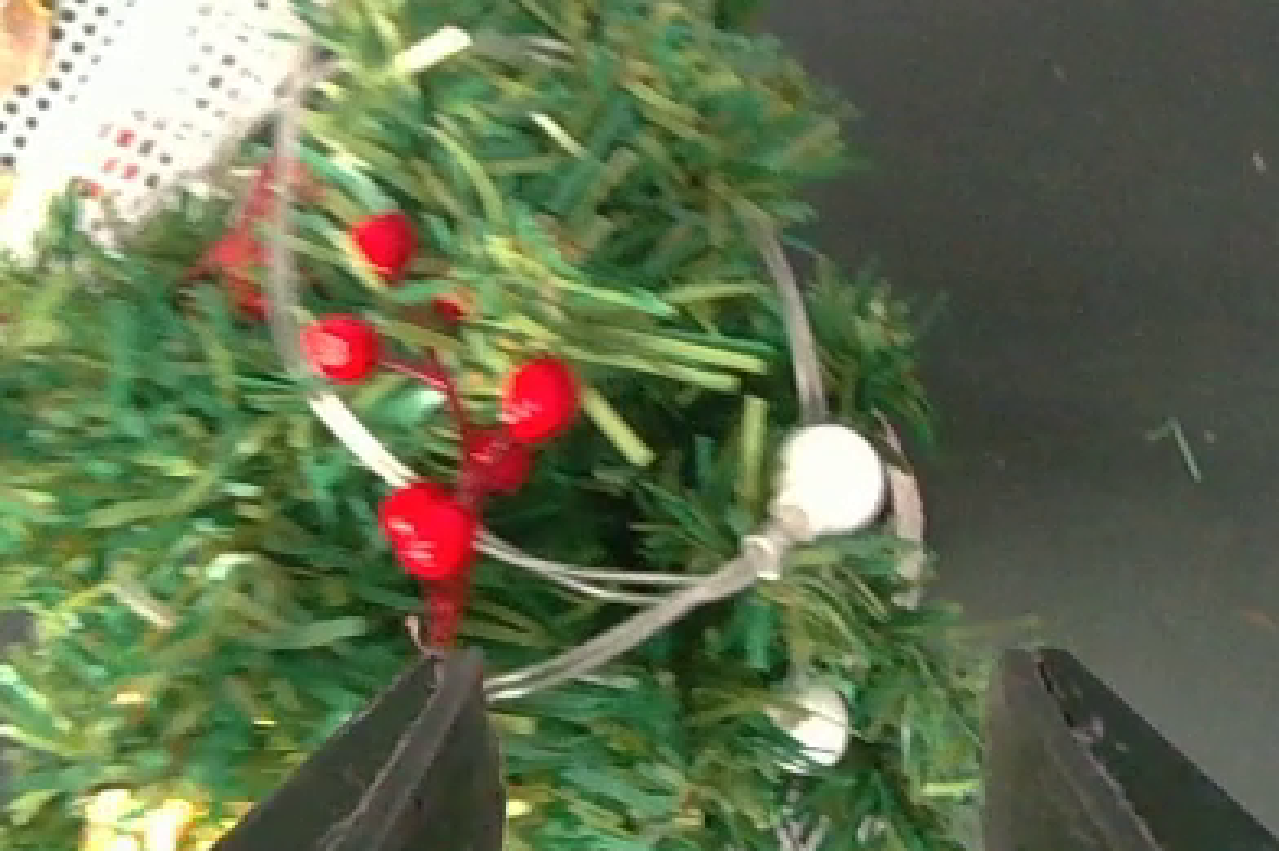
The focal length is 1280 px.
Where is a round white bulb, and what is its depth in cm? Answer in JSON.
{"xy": [830, 471], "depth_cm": 17.7}
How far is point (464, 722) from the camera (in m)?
0.086
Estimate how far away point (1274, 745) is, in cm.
33.5
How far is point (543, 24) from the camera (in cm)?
19.6
